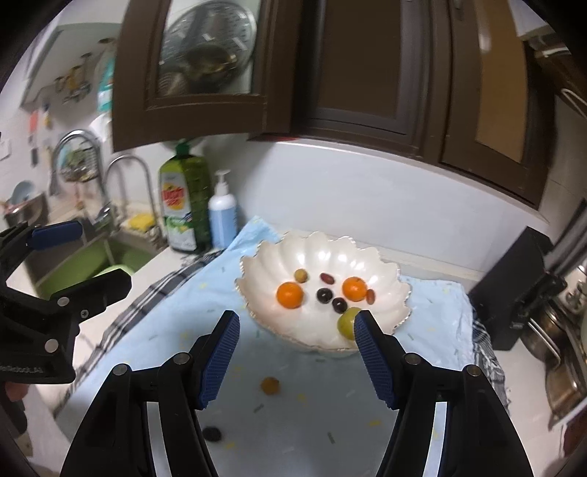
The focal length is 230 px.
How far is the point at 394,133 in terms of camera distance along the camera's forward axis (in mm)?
463

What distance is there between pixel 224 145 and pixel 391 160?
35.3cm

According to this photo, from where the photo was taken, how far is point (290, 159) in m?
0.427

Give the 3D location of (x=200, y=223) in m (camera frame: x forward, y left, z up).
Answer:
(0.457, 0.209, 0.062)

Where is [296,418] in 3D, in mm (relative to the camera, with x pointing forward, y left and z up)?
(218, 0, -199)

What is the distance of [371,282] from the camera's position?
412 mm

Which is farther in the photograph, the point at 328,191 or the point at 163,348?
the point at 328,191

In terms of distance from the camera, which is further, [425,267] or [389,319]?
[425,267]

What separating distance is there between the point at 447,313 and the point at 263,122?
0.514 meters

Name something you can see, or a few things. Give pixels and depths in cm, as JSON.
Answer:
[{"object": "dark grape", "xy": [212, 434], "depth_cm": 17.9}, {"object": "small orange fruit", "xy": [270, 386], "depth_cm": 24.1}, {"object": "glossy white scalloped bowl", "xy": [319, 257], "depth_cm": 46.6}]

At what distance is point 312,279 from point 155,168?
53.8 cm

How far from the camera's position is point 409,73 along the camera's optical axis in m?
0.367

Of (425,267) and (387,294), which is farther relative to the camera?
(425,267)

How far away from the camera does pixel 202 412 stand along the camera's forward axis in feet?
0.680

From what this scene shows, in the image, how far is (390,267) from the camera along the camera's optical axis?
0.398 meters

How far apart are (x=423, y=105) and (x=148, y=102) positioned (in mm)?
550

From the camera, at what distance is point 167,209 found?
0.427m

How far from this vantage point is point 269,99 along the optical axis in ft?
1.142
